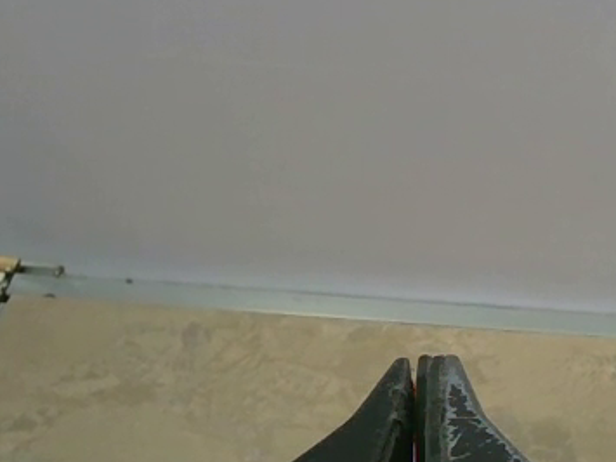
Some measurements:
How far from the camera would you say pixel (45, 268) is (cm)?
66.4 centimeters
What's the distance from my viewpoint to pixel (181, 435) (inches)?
21.5 inches
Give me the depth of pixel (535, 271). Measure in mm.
555 millimeters
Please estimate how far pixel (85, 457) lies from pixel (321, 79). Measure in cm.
30.4 centimeters
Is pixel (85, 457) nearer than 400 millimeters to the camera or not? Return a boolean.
false
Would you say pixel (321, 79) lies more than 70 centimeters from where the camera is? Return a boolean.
false
